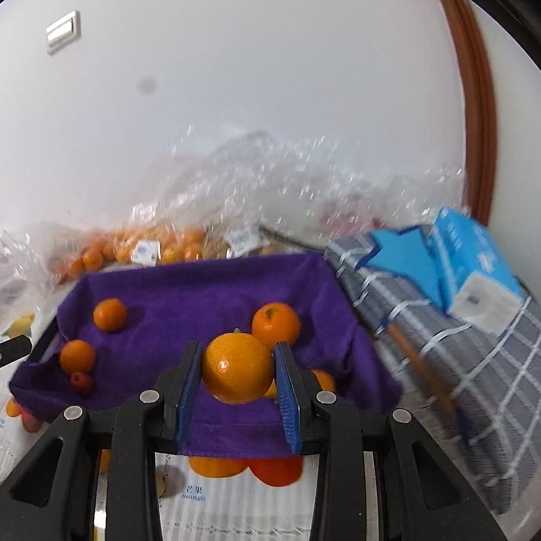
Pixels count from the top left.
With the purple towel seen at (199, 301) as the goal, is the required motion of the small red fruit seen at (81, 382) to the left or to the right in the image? Right
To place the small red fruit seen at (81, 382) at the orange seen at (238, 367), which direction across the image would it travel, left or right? Right
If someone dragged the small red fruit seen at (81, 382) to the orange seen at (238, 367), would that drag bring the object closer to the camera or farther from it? Closer
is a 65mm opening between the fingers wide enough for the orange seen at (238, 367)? Yep
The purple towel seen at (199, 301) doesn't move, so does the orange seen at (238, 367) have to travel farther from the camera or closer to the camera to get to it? Farther
